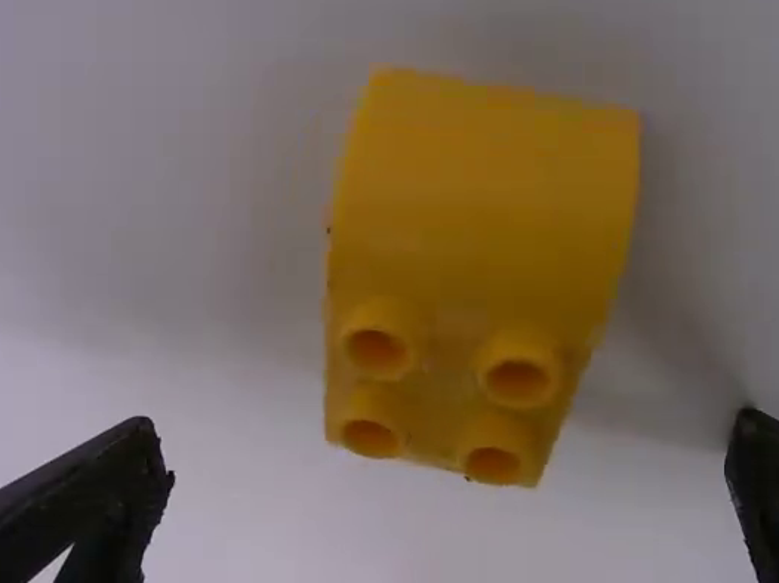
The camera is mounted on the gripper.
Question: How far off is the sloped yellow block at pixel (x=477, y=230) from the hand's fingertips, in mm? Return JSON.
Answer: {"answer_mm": 50}

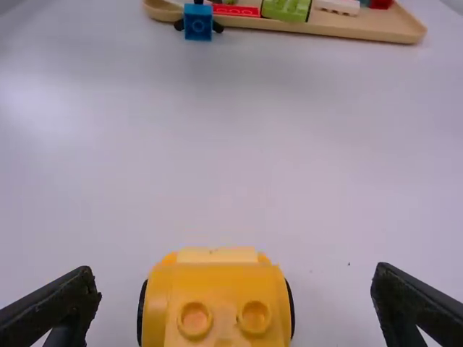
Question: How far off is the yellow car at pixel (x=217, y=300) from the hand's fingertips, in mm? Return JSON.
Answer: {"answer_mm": 10}

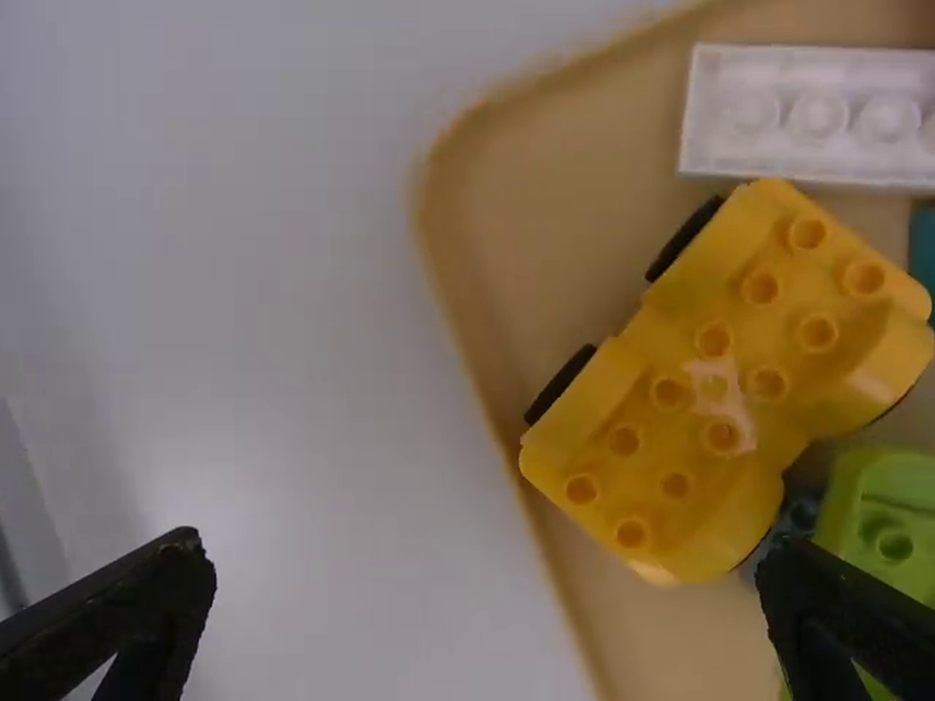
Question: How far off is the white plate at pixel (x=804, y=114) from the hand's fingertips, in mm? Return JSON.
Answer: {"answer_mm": 136}

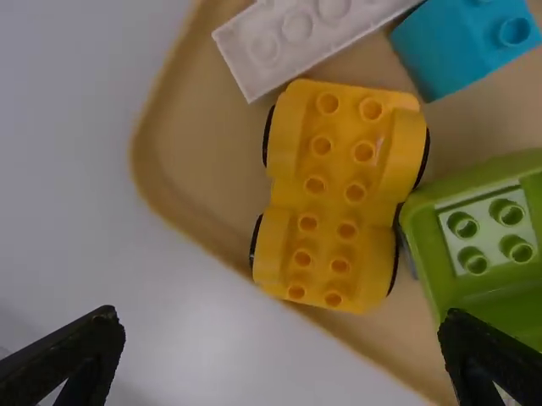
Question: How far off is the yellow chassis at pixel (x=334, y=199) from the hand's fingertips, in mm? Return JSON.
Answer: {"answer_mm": 59}

